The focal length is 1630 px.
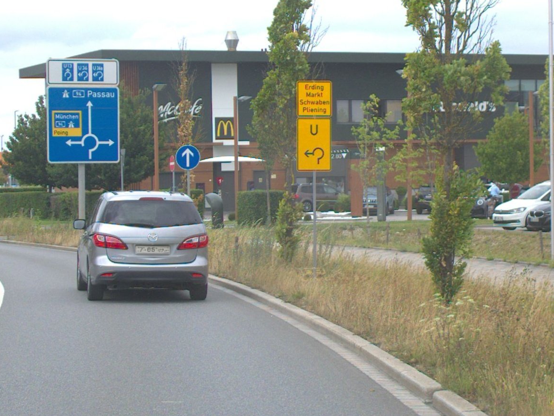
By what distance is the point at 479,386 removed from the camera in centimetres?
1149

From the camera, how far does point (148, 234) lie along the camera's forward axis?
22631 mm

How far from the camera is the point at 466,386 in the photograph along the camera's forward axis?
38.9ft

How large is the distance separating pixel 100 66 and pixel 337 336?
3914cm

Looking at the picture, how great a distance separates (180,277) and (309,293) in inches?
79.0

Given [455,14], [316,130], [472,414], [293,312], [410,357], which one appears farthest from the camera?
[316,130]

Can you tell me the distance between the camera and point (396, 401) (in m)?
12.0

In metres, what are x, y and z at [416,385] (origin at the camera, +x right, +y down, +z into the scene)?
(1.10, 1.40, 12.98)

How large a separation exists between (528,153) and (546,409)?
231 feet

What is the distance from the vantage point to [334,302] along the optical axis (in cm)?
2061

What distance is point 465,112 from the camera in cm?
1906

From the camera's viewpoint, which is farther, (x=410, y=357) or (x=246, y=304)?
(x=246, y=304)

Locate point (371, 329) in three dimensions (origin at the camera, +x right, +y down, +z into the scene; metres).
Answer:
(0.97, 1.24, 16.86)

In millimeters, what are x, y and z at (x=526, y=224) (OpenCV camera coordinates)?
(8266, 552, 54413)

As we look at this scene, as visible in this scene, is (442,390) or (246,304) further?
(246,304)

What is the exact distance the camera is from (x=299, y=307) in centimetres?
2104

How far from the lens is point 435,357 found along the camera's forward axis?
1367 cm

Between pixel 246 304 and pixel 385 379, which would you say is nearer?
pixel 385 379

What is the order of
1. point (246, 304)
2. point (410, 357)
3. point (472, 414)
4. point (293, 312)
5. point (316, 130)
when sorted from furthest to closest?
1. point (316, 130)
2. point (246, 304)
3. point (293, 312)
4. point (410, 357)
5. point (472, 414)

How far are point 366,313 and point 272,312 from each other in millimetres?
1958

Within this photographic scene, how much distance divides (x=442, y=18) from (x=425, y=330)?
4.13 metres

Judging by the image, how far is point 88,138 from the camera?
182ft

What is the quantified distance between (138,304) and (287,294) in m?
2.16
